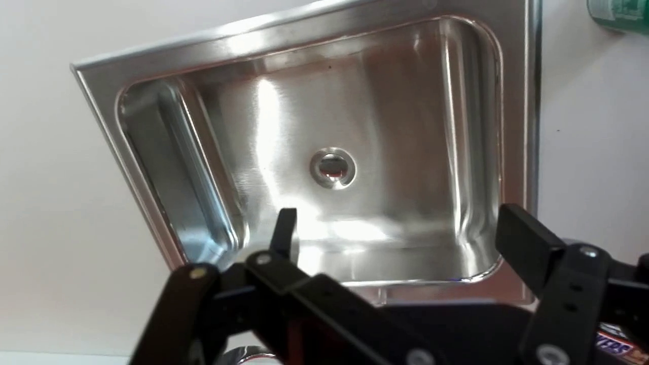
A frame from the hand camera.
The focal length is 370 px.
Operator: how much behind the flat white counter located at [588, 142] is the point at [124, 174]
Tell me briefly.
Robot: About 128 millimetres.
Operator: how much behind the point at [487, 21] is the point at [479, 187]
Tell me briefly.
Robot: About 145 millimetres.
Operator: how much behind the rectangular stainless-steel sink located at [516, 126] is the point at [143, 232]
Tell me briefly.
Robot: About 176 millimetres.
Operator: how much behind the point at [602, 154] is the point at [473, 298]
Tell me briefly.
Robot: About 111 millimetres.
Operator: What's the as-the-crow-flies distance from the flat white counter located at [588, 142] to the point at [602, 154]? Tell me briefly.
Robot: Straight line: 18 millimetres.
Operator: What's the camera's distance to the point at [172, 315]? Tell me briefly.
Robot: Estimated at 91 millimetres.
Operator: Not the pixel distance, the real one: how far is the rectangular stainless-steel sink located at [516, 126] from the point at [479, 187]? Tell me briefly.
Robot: About 125 millimetres.
